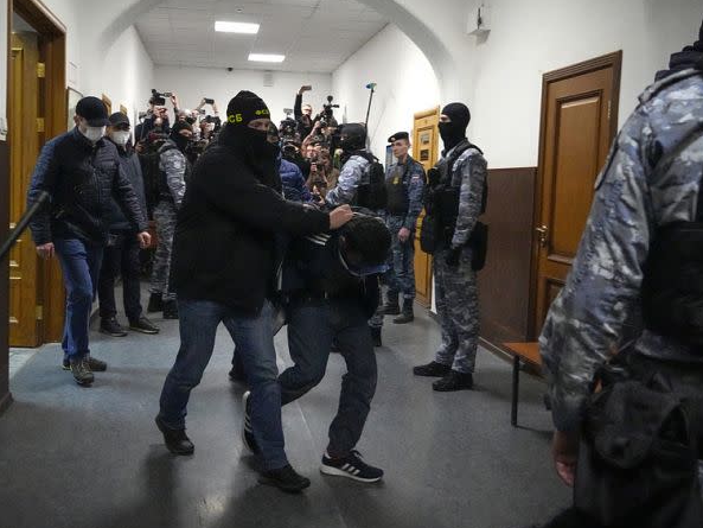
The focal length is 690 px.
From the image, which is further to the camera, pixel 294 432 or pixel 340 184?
pixel 340 184

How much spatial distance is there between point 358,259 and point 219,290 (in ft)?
1.77

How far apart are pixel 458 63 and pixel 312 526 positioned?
4412 millimetres

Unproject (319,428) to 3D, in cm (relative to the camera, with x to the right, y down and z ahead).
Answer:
(-16, 82, 345)

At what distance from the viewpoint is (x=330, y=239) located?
263cm

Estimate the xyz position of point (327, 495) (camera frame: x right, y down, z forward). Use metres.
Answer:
(-0.09, 0.91, 2.72)

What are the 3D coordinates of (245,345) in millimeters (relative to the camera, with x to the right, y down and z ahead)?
(-409, 317, 2665)

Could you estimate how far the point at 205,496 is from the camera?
2.65 m

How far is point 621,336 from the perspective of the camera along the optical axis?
1226 millimetres

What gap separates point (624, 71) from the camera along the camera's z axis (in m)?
3.91

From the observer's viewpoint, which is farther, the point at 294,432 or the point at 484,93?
the point at 484,93

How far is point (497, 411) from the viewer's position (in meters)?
3.87

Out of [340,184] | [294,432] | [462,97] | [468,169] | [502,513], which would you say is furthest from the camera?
[462,97]

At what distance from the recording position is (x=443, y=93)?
20.0 ft

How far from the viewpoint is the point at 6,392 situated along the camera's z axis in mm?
3539

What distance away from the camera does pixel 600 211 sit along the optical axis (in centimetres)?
122

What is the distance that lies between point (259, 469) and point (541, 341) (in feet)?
6.25

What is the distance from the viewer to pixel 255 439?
2887 millimetres

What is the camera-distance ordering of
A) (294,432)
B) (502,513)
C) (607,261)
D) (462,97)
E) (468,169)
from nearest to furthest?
(607,261) < (502,513) < (294,432) < (468,169) < (462,97)

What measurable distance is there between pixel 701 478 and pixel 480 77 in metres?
5.06

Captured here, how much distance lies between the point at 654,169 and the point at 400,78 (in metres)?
7.51

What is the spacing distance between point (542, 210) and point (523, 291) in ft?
1.97
